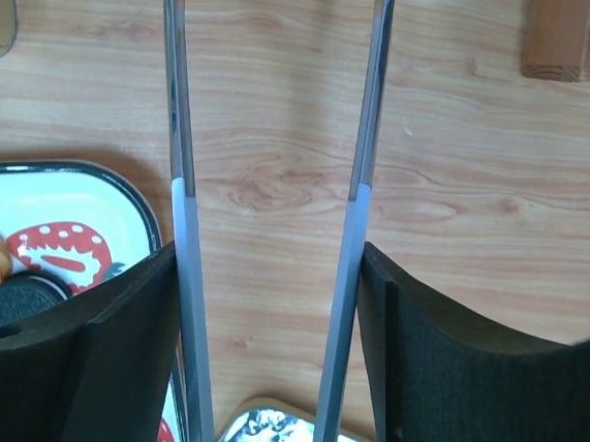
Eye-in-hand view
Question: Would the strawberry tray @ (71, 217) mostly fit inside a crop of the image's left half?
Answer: Yes

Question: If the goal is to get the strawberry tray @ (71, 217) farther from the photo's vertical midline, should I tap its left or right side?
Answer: Right

